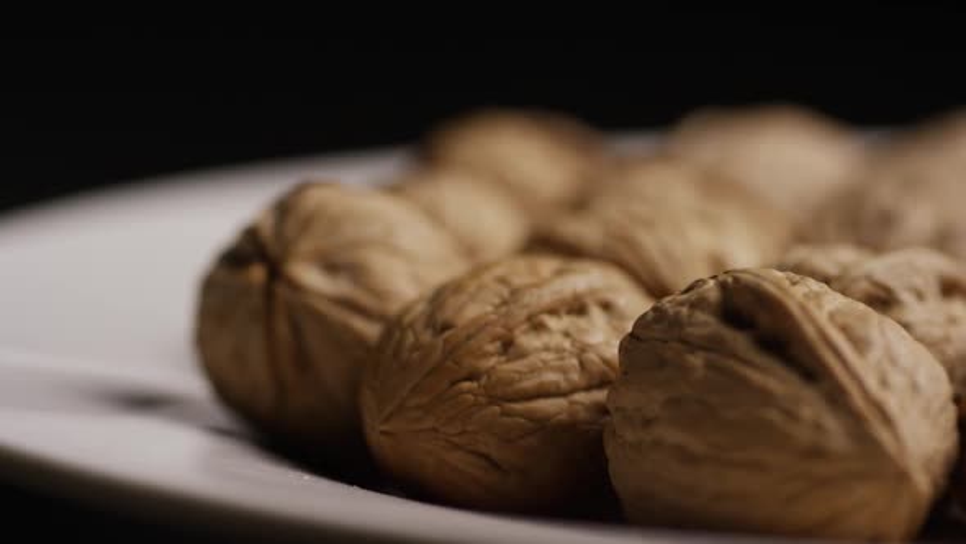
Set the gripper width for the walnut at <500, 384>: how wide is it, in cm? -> 3.1
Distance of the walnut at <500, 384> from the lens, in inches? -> 11.0
